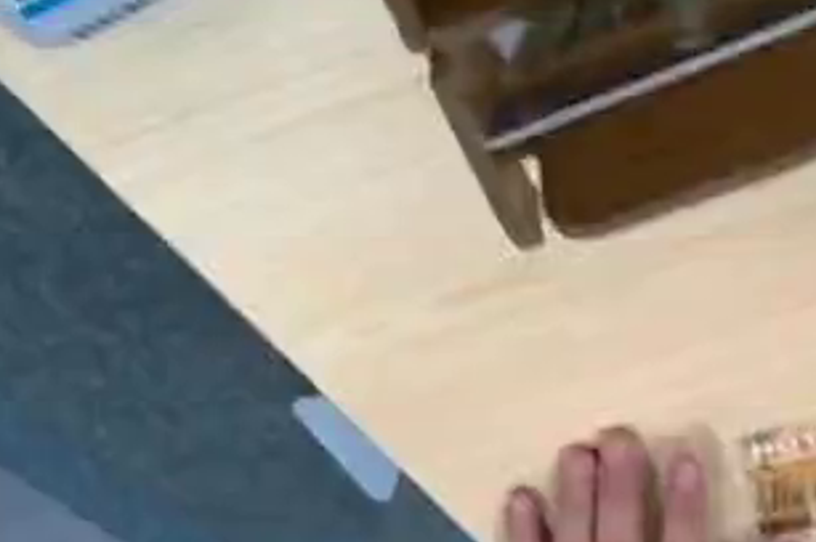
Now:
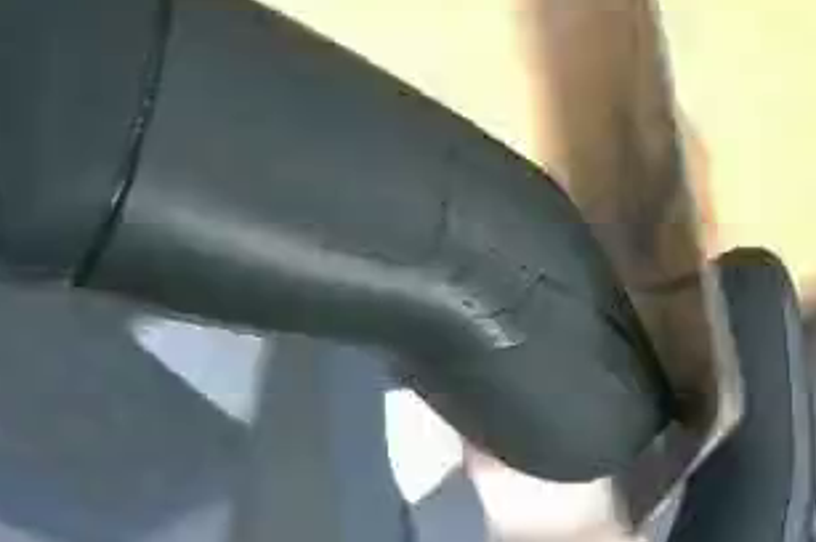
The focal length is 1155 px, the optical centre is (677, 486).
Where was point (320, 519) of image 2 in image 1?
out of view
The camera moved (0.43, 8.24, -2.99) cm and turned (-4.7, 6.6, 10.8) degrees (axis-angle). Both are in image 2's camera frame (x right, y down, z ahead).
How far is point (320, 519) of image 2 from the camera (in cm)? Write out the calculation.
Match in image 1: out of view, so can't triangulate
Estimated depth ≈ 136.7 cm
